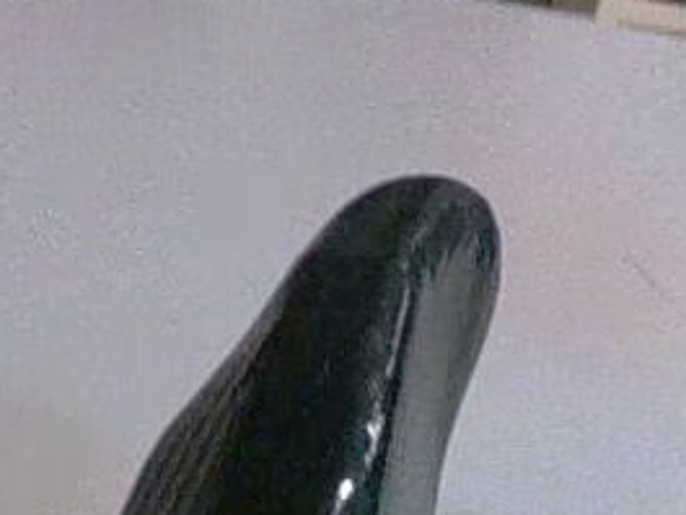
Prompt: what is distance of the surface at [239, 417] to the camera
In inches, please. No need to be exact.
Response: It's roughly 3 in from the lens.

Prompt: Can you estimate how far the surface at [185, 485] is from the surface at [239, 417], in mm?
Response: The distance is about 5 mm.

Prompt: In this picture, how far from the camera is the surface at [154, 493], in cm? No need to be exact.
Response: That's 7 cm.

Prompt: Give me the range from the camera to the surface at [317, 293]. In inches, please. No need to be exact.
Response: 3 in, roughly.

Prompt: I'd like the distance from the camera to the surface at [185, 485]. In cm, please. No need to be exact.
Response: Roughly 7 cm.

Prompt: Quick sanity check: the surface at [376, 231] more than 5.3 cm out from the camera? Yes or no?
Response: Yes

